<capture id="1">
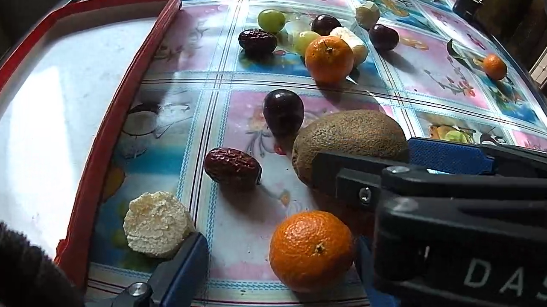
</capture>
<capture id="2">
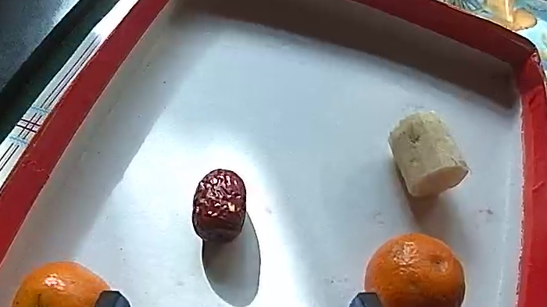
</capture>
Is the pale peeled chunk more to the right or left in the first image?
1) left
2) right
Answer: 1)
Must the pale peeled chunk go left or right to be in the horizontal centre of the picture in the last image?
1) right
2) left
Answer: 2)
